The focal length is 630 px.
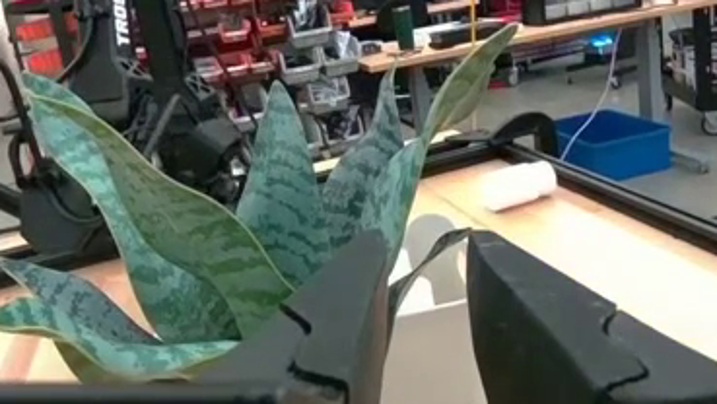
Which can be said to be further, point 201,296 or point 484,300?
point 201,296

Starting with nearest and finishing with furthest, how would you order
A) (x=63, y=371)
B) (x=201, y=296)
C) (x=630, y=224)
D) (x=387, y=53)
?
1. (x=201, y=296)
2. (x=63, y=371)
3. (x=630, y=224)
4. (x=387, y=53)

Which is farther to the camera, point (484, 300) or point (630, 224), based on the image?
point (630, 224)

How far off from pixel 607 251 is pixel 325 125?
1.974 metres

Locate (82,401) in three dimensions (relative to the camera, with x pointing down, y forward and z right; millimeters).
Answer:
(11, 36, -15)

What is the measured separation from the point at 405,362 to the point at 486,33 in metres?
2.330

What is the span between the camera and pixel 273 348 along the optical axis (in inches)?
2.61

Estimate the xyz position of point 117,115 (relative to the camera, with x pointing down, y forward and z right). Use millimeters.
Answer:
(-76, 547, -212)

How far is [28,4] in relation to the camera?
2392 millimetres

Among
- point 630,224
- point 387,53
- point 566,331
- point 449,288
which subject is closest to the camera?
point 566,331

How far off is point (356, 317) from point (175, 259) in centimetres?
13.8

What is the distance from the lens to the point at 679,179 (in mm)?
2747

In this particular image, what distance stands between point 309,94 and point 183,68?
173.6 centimetres

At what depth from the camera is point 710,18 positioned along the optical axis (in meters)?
3.030

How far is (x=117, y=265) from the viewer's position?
27.01 inches

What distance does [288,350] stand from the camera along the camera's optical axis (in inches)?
2.58

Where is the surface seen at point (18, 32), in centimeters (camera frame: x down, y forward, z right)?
(-70.6, 254.0, -141.5)

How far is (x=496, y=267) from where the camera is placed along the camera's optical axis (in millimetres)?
89

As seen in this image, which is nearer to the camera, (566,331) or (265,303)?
(566,331)

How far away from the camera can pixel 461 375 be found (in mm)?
360

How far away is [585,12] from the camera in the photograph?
8.620 feet

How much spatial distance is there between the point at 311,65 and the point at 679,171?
173.8cm
